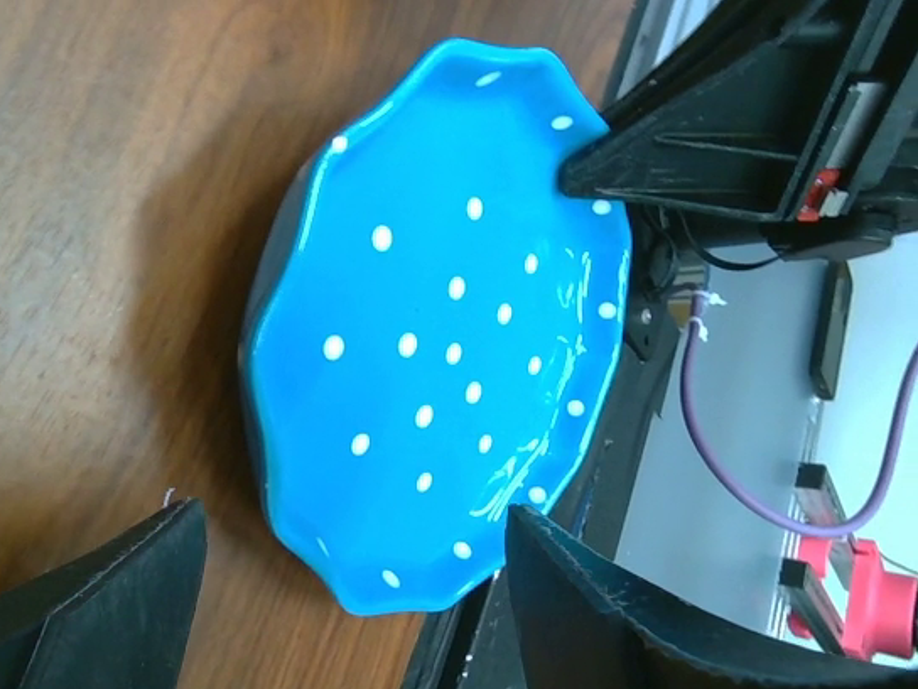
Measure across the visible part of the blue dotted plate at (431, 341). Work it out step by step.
Physical span: about 18.3 cm
Edge pixels: (349, 609), (517, 50)
Span in the image = sqrt((517 - 349)^2 + (609 - 50)^2) = 584 px
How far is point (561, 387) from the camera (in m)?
0.286
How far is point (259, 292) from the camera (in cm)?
17.2
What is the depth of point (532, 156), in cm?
23.9
